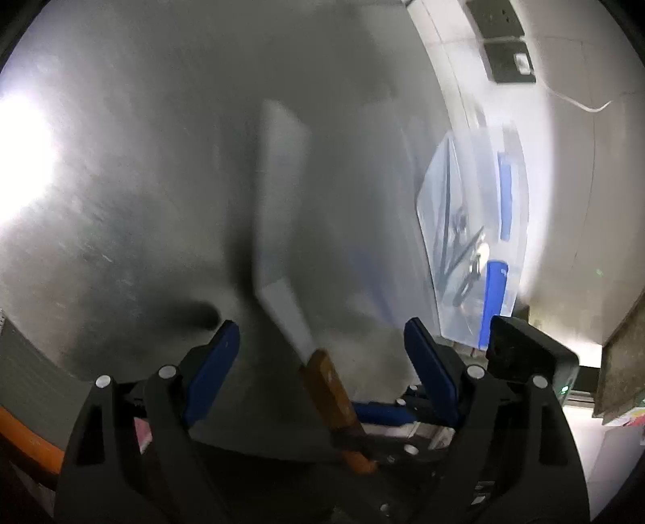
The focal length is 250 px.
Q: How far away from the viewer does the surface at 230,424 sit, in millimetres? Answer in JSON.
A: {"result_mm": 134}
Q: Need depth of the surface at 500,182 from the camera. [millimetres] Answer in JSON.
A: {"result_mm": 369}
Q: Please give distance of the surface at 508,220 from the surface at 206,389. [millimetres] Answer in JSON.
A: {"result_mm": 570}
